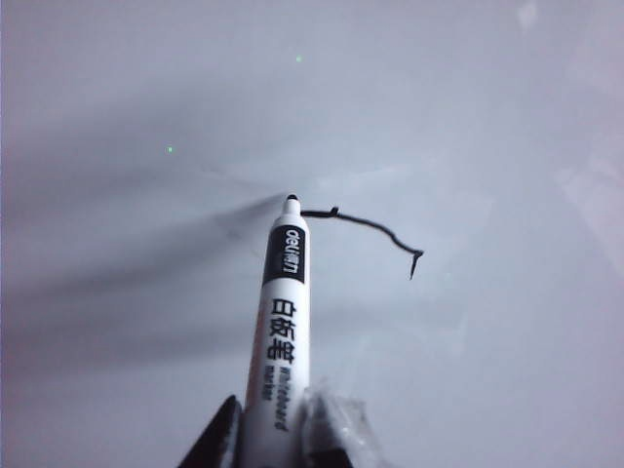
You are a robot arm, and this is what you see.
Is point [282, 355] less than 5 cm out from the lens?
=> No
how far past the large glossy white whiteboard at [469, 117] is point [60, 424], depth-wise
=> 17.1 cm
Work out how far point [86, 333] is from the camera's viewpoint.
=> 27.7 cm
Say the depth of point [297, 419].
=> 8.4 cm
Find the distance between point [33, 400] and the camera.
=> 32.5 cm
distance from point [297, 419] to the large glossy white whiteboard at [469, 117]?
=> 12.1 cm
